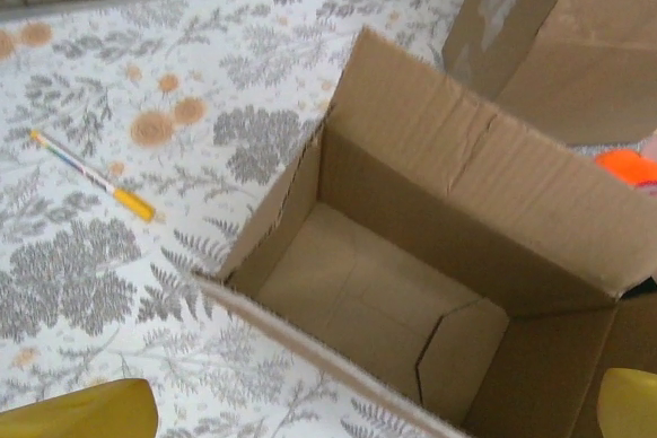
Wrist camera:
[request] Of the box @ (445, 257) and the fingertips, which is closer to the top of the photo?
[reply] the box @ (445, 257)
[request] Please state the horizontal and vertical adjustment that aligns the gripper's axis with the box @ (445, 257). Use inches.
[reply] right: 2.7 in and down: 4.7 in
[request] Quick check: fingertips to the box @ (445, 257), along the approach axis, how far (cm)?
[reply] 28.0 cm
